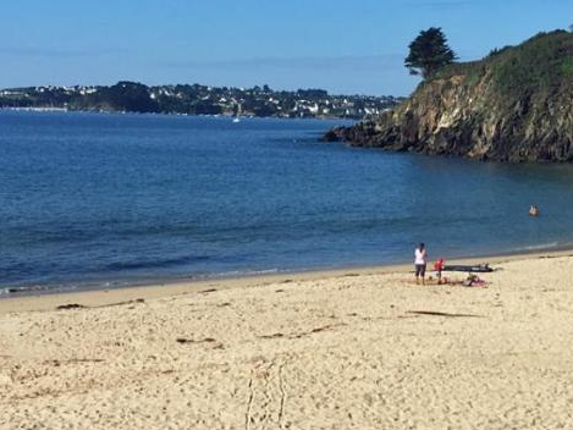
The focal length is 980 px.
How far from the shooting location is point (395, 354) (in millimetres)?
15503

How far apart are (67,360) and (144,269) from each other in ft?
39.6

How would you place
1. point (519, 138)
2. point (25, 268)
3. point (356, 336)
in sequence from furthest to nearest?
point (519, 138) > point (25, 268) > point (356, 336)

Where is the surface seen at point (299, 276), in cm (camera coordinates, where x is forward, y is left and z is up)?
(2613, -39, -164)

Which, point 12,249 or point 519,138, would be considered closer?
point 12,249

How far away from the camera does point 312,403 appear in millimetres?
12807

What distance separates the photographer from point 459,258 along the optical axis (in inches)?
1176

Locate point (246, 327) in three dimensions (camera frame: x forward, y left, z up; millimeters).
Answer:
(18333, 716, -2094)

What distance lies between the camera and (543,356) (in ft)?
50.0

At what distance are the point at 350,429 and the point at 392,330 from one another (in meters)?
6.08

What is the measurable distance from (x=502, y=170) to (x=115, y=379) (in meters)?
54.9

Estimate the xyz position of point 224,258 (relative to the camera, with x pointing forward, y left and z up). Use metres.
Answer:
(29.99, 1.84, -1.31)

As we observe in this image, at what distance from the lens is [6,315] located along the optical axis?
20339 mm

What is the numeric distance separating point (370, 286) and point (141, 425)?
11.7m

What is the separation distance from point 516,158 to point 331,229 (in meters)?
42.1

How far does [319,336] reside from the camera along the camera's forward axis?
1729 centimetres

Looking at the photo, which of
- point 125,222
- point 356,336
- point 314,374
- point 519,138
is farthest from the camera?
point 519,138

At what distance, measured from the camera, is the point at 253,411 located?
12.5m

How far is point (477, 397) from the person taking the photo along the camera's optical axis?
12.9 metres

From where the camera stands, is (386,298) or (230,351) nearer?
(230,351)

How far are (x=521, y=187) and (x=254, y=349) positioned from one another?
39.9 m

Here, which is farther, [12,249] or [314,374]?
[12,249]

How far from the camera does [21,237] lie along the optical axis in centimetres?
3316
